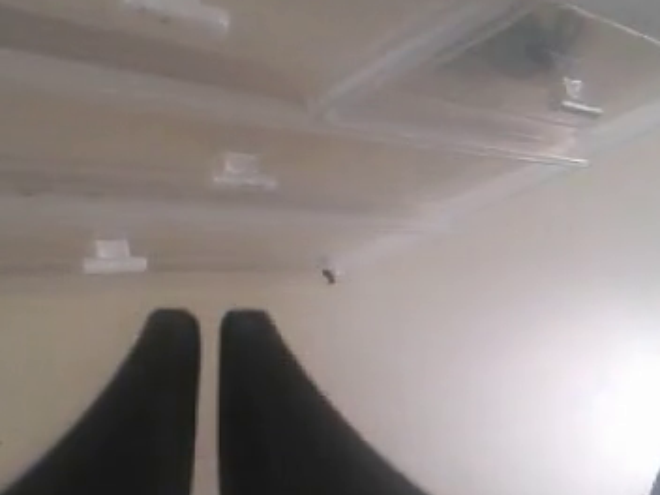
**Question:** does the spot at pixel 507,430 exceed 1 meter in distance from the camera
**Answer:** No

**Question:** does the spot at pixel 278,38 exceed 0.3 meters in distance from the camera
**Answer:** No

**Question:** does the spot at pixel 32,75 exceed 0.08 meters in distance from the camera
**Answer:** Yes

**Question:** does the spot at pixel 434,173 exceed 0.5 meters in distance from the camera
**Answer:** No

